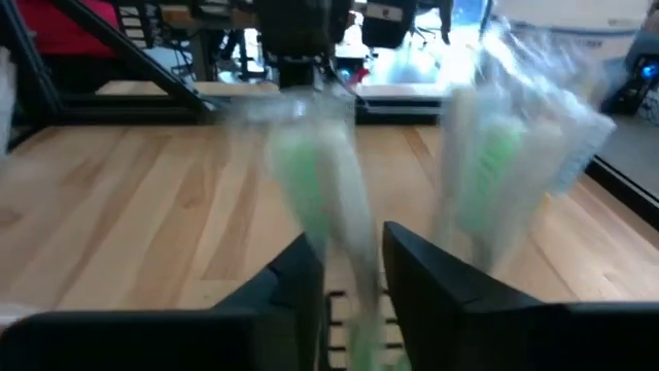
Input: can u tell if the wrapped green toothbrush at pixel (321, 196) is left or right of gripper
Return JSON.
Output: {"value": "left"}
